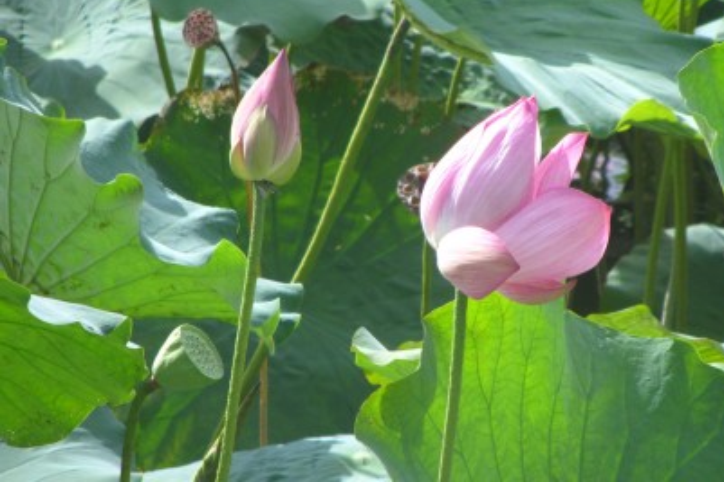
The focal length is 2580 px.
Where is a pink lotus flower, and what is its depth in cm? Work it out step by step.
Position in the image: (511, 212)
Edges: (479, 125), (547, 300)
Apparent size = sqrt((547 - 479)^2 + (300 - 125)^2) = 188 px
Actual size ≈ 15.0 cm
Depth = focal length * actual size / apparent size = 2580 * 15.0 / 188 = 205.9 cm
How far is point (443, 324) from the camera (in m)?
2.53
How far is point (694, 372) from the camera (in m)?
2.59
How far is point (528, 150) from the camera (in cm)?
208.2
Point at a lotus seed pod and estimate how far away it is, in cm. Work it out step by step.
Position in the image: (186, 360)
Edges: (152, 374), (217, 351)
Apparent size = sqrt((217 - 152)^2 + (374 - 351)^2) = 69 px
Actual size ≈ 6.2 cm
Depth = focal length * actual size / apparent size = 2580 * 6.2 / 69 = 231.8 cm
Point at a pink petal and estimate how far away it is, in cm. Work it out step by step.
Position in the image: (484, 174)
Edges: (428, 239), (537, 107)
Apparent size = sqrt((537 - 428)^2 + (239 - 107)^2) = 171 px
Actual size ≈ 13.7 cm
Depth = focal length * actual size / apparent size = 2580 * 13.7 / 171 = 206.7 cm
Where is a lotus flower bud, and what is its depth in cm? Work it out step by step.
Position in the image: (268, 129)
Edges: (260, 179), (282, 51)
Apparent size = sqrt((282 - 260)^2 + (179 - 51)^2) = 130 px
Actual size ≈ 11.0 cm
Depth = focal length * actual size / apparent size = 2580 * 11.0 / 130 = 218.3 cm
